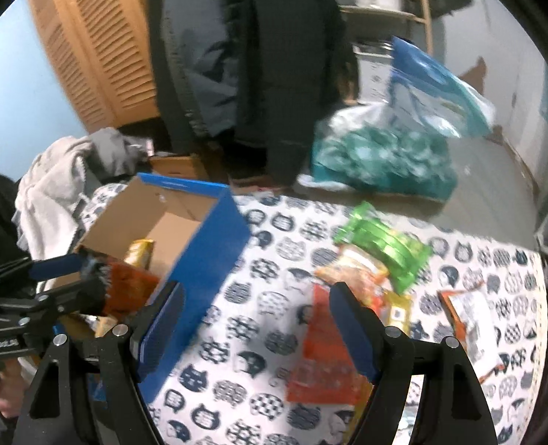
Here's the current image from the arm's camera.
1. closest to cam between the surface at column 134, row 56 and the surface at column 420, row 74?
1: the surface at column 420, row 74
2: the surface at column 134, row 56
1
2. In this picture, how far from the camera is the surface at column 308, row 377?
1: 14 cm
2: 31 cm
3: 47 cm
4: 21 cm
4
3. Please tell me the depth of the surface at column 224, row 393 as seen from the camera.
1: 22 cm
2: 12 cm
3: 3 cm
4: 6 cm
1
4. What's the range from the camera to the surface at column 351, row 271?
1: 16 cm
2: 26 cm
2
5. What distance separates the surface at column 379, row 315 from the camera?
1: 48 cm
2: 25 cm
2
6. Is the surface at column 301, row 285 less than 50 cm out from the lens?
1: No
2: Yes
2
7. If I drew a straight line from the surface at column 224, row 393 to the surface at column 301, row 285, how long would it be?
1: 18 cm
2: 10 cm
1
